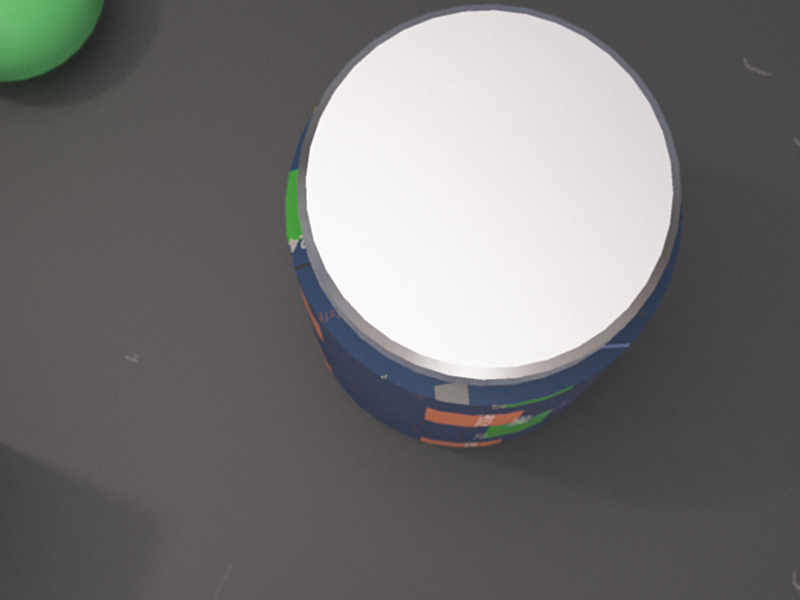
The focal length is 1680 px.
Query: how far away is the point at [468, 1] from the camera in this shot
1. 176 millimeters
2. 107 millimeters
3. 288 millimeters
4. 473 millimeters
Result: 4
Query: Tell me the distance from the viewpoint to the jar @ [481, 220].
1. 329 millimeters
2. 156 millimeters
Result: 1
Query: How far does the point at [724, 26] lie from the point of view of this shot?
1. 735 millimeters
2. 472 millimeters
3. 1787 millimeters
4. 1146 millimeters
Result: 2
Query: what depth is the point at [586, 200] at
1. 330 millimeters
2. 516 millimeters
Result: 1
